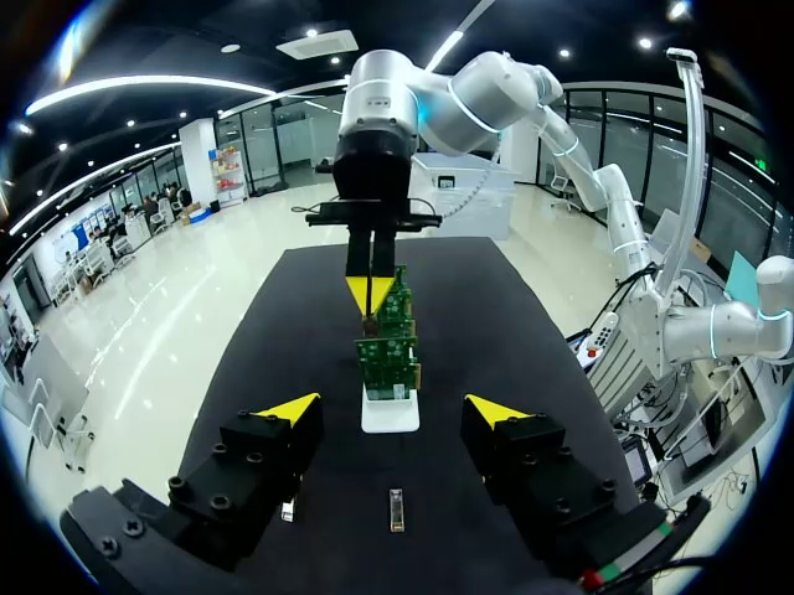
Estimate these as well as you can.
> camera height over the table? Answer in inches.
13.4
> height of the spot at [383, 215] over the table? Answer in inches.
10.2
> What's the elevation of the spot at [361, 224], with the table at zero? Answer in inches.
9.9
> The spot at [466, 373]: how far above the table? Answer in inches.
0.0
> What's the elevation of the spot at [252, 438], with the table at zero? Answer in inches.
10.6
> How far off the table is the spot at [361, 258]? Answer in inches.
8.9
